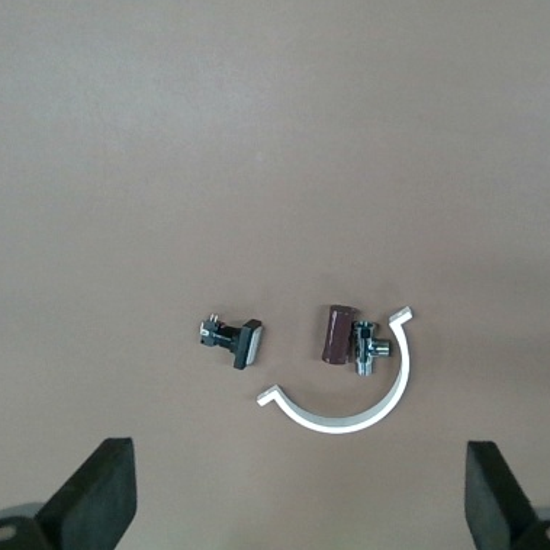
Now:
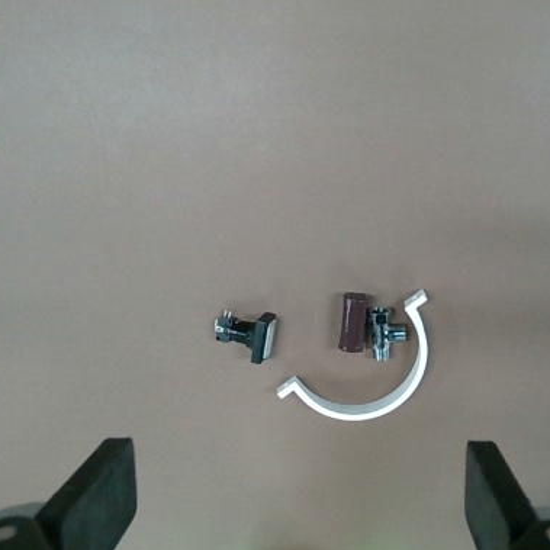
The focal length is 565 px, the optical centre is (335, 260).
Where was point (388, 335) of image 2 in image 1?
[371, 350]
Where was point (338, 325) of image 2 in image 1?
[323, 337]
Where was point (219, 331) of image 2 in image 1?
[205, 335]
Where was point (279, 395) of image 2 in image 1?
[259, 403]
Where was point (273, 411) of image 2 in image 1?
[252, 419]
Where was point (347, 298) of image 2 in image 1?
[333, 310]
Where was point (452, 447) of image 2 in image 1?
[429, 466]
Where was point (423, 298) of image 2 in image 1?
[408, 315]
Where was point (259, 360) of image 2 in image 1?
[241, 366]
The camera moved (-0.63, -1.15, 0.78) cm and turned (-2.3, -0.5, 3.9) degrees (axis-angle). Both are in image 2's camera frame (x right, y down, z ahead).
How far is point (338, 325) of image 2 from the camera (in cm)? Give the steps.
Match in image 1: (323, 337)
Lens distortion: small
With the camera's turn undone = (323, 337) rotated by (2.3, 0.5, -3.9) degrees = (332, 314)
Shift in y = 314 − 325 = -11 px
Pixels from centre = 314 − 260 = 54 px
Depth = (focal length × move down − pixels from centre × move ahead) ÷ shift = (565 × (-1.15) − 54 × 0.78) ÷ (-11) = (-649.75 − 42.12) ÷ (-11) = -691.87 ÷ (-11) = 62.9 cm
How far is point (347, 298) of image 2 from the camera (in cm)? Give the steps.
Match in image 1: (333, 310)
Lens distortion: small
With the camera's turn undone = (333, 310) rotated by (2.3, 0.5, -3.9) degrees = (341, 287)
Shift in y = 287 − 298 = -11 px
Pixels from centre = 287 − 260 = 27 px
Depth = (focal length × move down − pixels from centre × move ahead) ÷ shift = (565 × (-1.15) − 27 × 0.78) ÷ (-11) = (-649.75 − 21.06) ÷ (-11) = -670.81 ÷ (-11) = 61.0 cm
